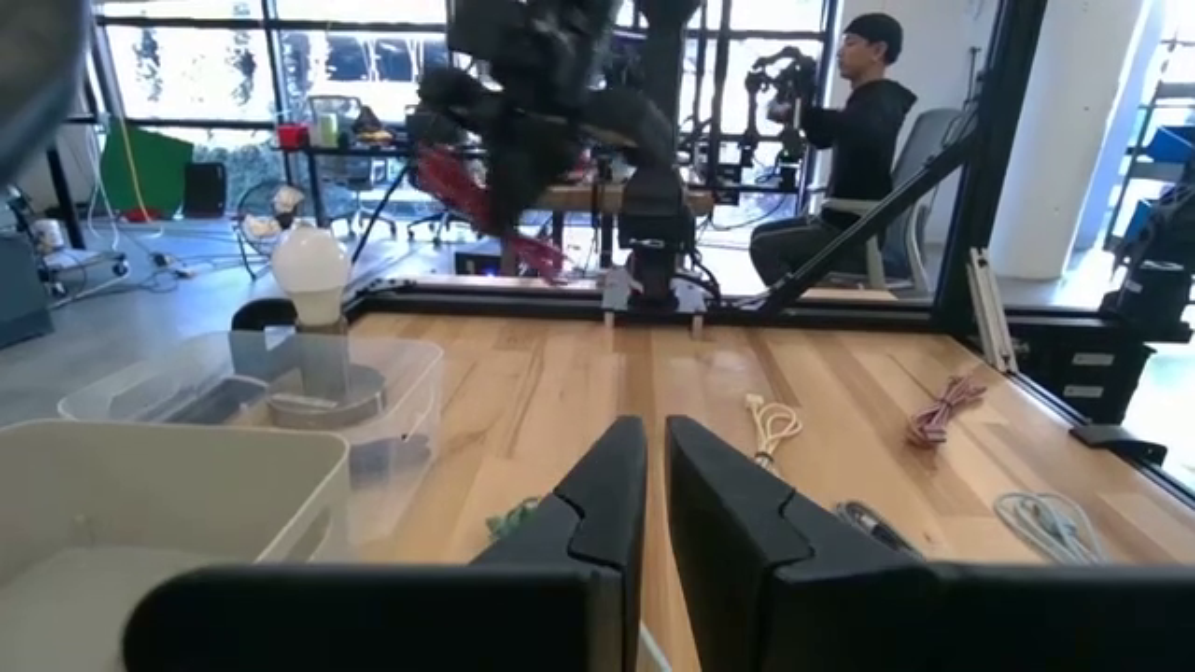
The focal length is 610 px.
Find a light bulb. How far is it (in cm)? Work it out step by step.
Location: (309, 260)
Endpoints: (291, 230), (339, 317)
Span in pixels = √((339 - 291)² + (317 - 230)²) = 99 px
Actual span ≈ 7.6 cm
Distance from the camera = focal length · actual span / span in pixels = 610 · 7.6 / 99 = 46.8 cm
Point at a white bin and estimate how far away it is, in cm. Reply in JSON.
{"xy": [139, 503], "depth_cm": 31.9}
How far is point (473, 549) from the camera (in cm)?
35.8
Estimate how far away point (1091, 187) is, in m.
3.57
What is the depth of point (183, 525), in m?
0.33
